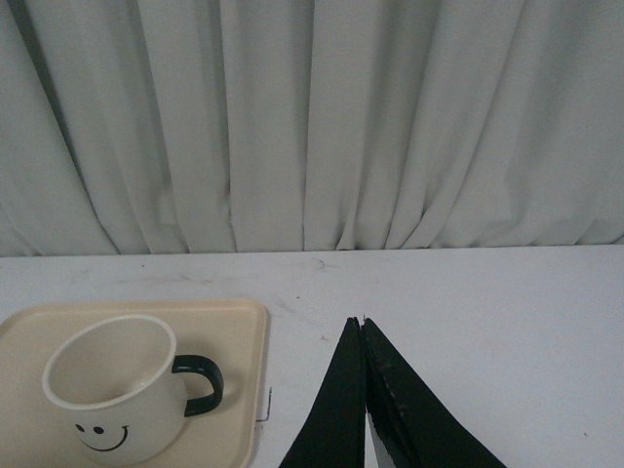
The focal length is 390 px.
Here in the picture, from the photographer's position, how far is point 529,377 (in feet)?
1.276

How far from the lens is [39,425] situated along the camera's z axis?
344mm

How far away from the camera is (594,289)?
19.79 inches

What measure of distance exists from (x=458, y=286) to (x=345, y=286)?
0.149m

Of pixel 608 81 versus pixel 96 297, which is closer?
pixel 608 81

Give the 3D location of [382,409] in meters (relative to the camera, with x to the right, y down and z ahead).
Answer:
(0.014, 0.034, 0.076)

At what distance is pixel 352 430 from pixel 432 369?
371 mm

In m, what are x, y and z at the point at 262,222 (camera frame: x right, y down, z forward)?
(-0.069, -0.022, 0.536)

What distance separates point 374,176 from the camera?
0.495 metres

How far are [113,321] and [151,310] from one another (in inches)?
5.93

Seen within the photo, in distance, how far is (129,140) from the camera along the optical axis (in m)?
0.440

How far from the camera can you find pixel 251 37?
0.384 m

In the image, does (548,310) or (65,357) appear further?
(548,310)

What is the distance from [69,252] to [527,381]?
615 millimetres

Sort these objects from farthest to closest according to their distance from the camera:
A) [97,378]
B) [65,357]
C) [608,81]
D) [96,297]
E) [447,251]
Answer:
[447,251] → [96,297] → [608,81] → [97,378] → [65,357]

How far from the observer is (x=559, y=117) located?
45.4 centimetres

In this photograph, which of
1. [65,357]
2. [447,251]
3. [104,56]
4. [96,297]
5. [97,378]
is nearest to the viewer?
[65,357]

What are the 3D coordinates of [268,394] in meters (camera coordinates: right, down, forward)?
(-0.042, 0.149, 0.371)

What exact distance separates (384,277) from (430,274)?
0.212 ft

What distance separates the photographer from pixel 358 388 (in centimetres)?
7.1

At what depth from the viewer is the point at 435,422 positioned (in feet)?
0.211

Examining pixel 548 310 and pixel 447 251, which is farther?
pixel 447 251

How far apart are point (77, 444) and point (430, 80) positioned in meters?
0.481
